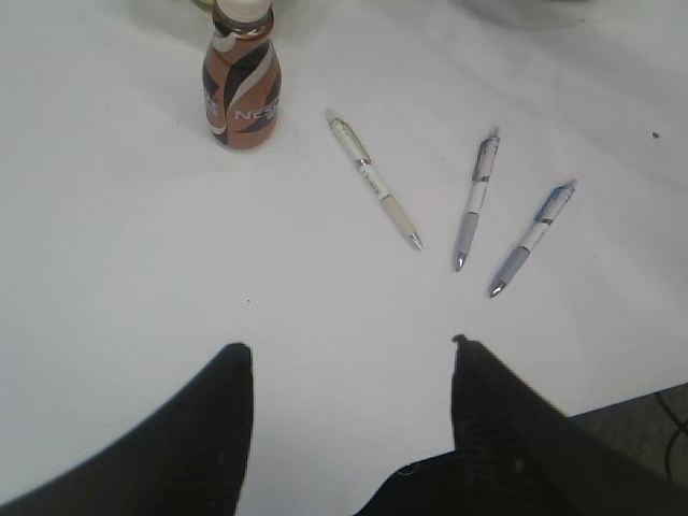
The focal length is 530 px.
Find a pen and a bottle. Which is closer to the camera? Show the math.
Pen: at (345, 134), depth ≈ 46.8 cm
Bottle: at (242, 75), depth ≈ 35.7 cm
Compare the depths: 35.7 < 46.8
Answer: bottle
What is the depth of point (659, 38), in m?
0.583
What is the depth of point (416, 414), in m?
0.419
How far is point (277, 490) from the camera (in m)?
0.385
